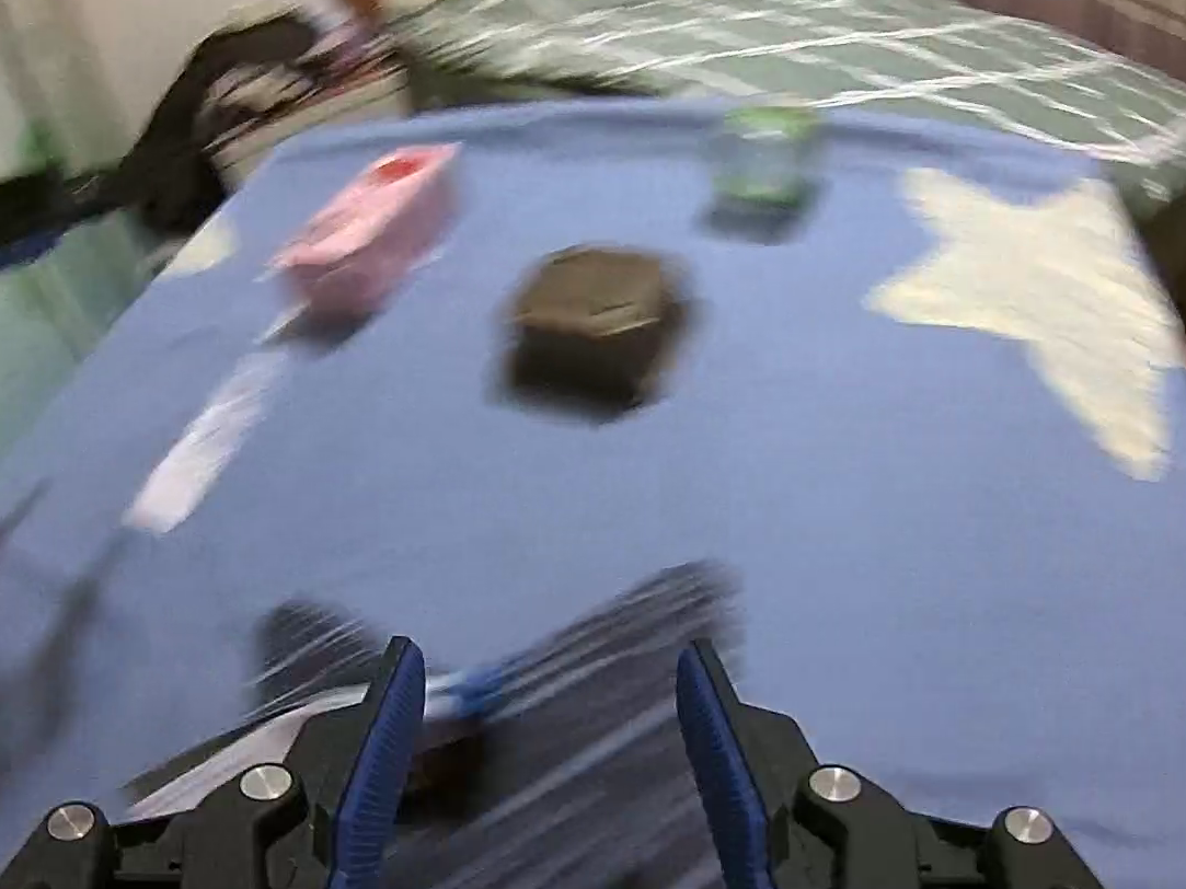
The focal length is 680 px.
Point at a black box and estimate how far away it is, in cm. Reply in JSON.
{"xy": [594, 322], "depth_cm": 23.3}
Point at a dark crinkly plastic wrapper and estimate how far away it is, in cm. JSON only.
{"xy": [555, 869], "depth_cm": 14.4}
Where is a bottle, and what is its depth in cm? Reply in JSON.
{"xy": [763, 158], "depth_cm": 30.1}
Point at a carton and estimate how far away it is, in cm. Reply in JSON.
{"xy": [375, 234], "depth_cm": 30.3}
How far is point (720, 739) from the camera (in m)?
0.09
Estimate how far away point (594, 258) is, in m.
0.26
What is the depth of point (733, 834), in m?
0.08
